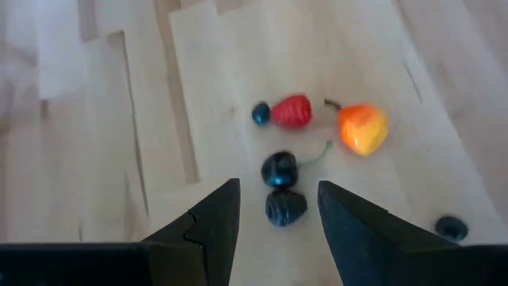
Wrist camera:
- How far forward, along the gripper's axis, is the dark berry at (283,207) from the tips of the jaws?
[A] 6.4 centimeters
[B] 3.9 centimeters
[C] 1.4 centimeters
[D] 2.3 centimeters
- B
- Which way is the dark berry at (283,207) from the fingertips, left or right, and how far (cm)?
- right: 0.7 centimeters
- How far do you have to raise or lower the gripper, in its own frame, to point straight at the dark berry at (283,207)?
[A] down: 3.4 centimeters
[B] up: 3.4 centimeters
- A
